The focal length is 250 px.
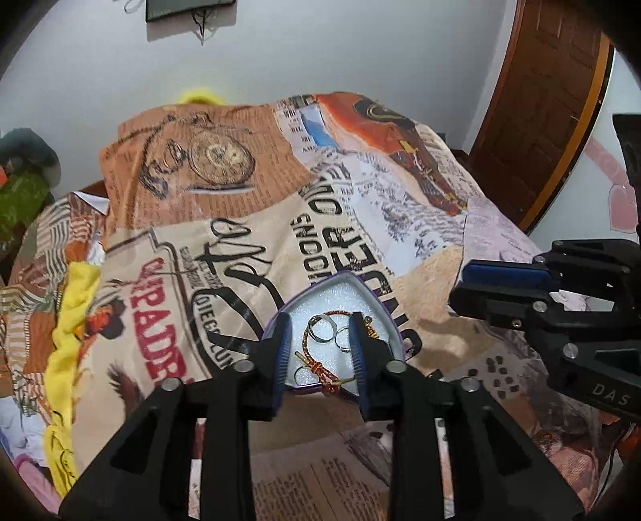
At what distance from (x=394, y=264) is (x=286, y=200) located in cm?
20.2

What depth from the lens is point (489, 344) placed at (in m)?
0.160

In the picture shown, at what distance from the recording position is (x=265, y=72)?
3.034 feet

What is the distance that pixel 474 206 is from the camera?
0.341 meters

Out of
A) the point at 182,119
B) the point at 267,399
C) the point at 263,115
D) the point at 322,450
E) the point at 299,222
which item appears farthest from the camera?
the point at 263,115

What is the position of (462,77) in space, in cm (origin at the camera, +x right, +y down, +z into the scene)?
(103.3, -132.4, 120.6)

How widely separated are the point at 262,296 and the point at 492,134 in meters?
2.156

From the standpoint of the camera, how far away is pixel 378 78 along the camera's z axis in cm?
113.1

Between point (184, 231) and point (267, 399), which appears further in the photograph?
point (184, 231)

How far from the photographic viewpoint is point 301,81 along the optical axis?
102.9 cm

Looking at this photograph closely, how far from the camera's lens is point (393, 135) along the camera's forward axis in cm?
51.0

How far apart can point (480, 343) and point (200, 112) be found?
0.591 meters

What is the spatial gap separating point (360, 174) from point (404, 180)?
0.271 feet

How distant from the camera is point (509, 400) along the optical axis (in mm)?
124

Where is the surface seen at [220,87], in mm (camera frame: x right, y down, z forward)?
(-482, -817, 901)

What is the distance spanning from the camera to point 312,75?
102.0cm

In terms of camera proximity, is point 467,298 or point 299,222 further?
point 299,222
